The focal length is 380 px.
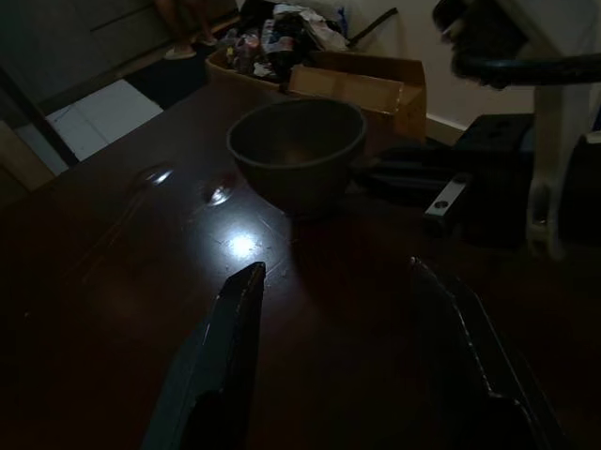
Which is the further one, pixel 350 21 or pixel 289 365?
pixel 350 21

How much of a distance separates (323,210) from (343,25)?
115.5cm

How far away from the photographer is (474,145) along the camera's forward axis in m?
0.192

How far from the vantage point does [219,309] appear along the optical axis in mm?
82

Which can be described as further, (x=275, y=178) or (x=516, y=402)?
(x=275, y=178)

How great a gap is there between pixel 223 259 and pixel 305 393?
12.7cm

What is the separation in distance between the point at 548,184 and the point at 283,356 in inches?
6.61

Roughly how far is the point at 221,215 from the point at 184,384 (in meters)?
0.278

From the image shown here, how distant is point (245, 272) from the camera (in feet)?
0.326

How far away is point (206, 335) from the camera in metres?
0.075

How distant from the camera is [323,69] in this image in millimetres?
1097

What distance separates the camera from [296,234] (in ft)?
0.980

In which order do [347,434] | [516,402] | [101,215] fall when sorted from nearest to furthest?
[516,402]
[347,434]
[101,215]

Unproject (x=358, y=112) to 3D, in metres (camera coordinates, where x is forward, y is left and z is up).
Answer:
(0.276, -0.040, 0.080)

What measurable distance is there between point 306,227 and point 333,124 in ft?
0.274

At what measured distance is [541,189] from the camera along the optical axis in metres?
0.166

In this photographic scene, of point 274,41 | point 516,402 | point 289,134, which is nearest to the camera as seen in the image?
point 516,402

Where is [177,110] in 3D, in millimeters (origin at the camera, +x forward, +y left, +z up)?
(504, 167, 151)

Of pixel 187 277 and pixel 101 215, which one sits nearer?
pixel 187 277

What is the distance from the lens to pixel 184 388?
6.6cm

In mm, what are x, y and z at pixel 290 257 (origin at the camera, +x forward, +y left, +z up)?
(284, 9, -25)

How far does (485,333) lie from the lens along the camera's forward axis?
2.91 inches

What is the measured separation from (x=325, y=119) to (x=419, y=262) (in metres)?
0.221
